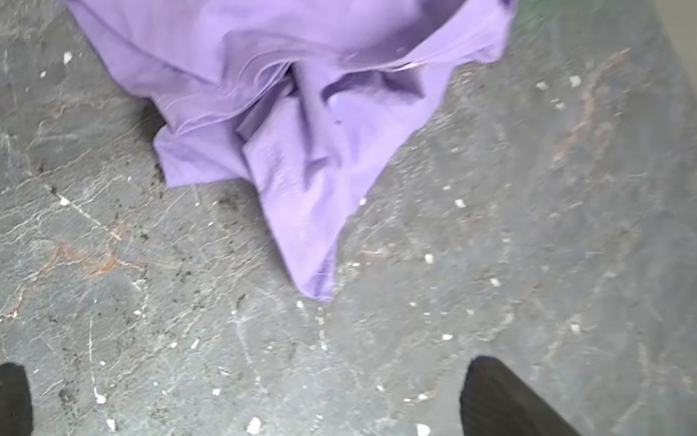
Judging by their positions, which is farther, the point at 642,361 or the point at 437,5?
the point at 642,361

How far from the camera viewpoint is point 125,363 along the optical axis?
0.259 m

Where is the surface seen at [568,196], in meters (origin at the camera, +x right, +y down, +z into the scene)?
(0.176, -0.022, 0.463)

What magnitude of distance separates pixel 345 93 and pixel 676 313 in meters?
0.370

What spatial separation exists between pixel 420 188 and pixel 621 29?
1.090 ft

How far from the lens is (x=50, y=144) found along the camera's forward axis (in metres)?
0.249

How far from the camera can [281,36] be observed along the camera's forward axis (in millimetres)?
282

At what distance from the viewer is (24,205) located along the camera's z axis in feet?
0.784

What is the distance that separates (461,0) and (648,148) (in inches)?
13.30

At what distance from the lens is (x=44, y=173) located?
0.245m

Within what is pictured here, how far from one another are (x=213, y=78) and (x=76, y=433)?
0.185m

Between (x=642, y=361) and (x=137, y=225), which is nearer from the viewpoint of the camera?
(x=137, y=225)

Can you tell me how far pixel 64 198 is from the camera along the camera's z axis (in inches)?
9.85

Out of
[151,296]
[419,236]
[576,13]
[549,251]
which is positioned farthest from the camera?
[576,13]

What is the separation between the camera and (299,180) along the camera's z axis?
284mm

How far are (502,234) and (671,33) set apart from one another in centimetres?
41.4

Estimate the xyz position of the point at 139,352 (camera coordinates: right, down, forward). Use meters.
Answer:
(-0.111, 0.066, 0.263)

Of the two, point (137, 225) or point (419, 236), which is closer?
point (137, 225)

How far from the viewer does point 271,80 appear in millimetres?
280

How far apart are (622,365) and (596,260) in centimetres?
7.2

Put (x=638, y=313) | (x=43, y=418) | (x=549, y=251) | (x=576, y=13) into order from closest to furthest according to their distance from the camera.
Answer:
(x=43, y=418) < (x=549, y=251) < (x=638, y=313) < (x=576, y=13)

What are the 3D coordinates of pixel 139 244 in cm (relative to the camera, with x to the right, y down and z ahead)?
(-11.7, 1.4, 27.0)

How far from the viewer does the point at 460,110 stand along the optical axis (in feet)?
1.365
